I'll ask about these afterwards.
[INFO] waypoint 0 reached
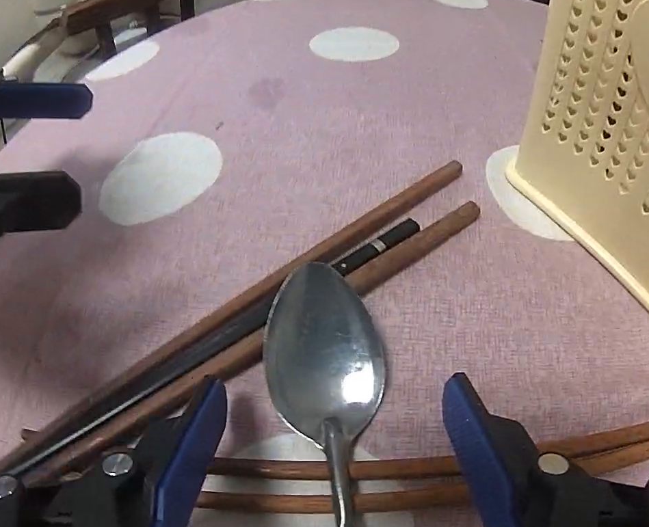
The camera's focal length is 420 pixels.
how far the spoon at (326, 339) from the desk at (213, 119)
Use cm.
That's roughly 16.5 centimeters.

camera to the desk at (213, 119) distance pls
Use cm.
Depth: 23.3 centimeters.

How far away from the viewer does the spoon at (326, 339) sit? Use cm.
I'd say 12.8 centimeters.

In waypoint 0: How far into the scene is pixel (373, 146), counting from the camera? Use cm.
Roughly 21.1 centimeters from the viewpoint.

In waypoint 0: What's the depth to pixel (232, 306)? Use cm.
Looks like 14.9 centimeters.

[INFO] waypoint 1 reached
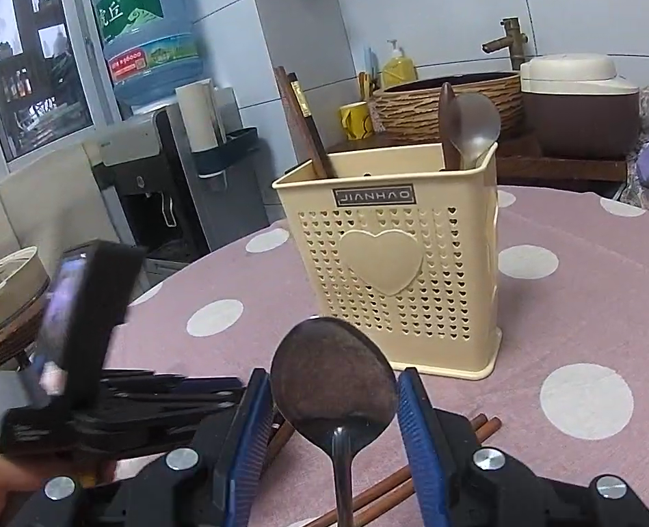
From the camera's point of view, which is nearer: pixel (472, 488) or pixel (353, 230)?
Pixel (472, 488), by the look of it.

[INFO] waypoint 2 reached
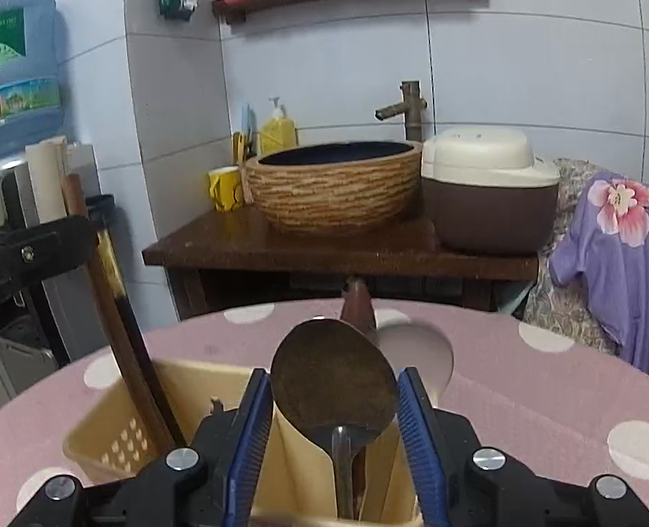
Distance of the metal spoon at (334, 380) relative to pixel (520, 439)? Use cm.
26.1 centimeters

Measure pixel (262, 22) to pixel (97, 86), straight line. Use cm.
My estimate is 49.5 centimeters.

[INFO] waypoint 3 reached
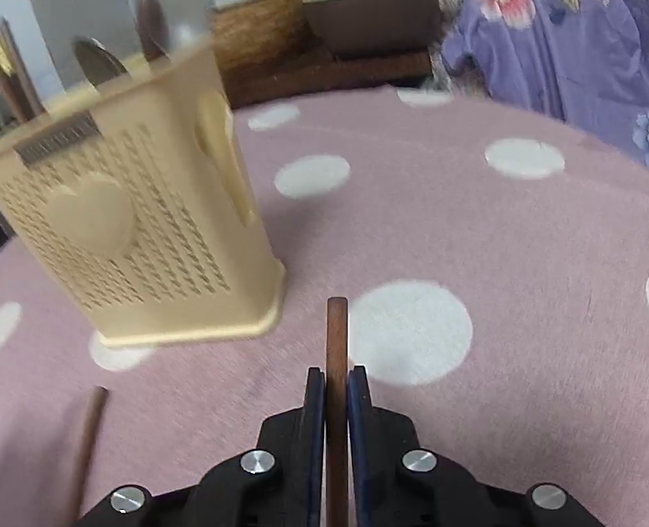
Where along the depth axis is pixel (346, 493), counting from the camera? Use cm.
Around 10.8 centimeters.

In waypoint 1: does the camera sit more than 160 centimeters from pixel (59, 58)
no

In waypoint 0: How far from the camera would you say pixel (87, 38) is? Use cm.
Around 52.6 centimeters.

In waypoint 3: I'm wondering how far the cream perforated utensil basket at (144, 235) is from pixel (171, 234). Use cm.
1.5 centimeters or so.

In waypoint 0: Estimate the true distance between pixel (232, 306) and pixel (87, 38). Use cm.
Estimated: 63.7 centimeters.

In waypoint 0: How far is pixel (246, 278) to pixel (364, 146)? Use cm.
Approximately 9.6 centimeters.

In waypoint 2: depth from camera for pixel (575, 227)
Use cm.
Somewhere near 61.6 centimeters.

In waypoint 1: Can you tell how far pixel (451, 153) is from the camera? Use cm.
26.4 centimeters from the camera.

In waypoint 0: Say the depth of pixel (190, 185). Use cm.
Roughly 19.8 centimeters.

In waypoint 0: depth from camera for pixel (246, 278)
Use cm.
I'd estimate 16.3 centimeters.

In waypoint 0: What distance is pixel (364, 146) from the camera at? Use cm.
I'd estimate 21.1 centimeters.

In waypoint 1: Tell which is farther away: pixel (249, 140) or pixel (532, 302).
Probably pixel (249, 140).

